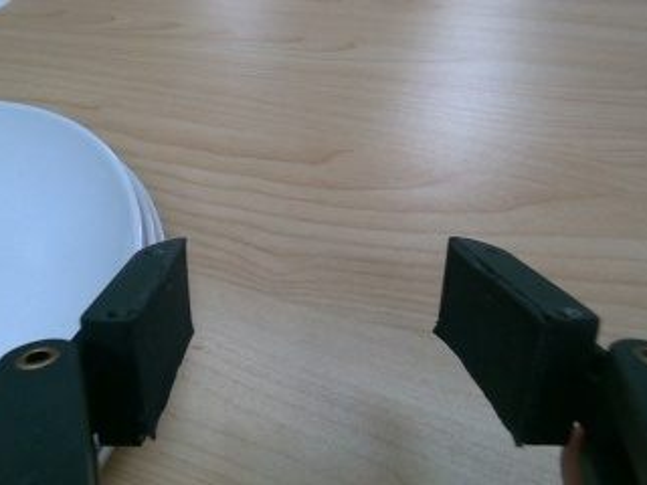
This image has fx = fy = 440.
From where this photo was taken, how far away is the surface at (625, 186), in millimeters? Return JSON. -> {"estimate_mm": 200}
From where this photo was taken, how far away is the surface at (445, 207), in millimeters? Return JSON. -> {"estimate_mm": 189}
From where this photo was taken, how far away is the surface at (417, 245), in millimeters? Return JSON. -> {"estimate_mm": 177}
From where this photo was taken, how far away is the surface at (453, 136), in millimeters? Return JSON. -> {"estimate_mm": 217}
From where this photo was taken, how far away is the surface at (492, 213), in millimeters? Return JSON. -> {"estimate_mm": 188}
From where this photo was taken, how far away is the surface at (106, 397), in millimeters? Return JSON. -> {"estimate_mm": 66}
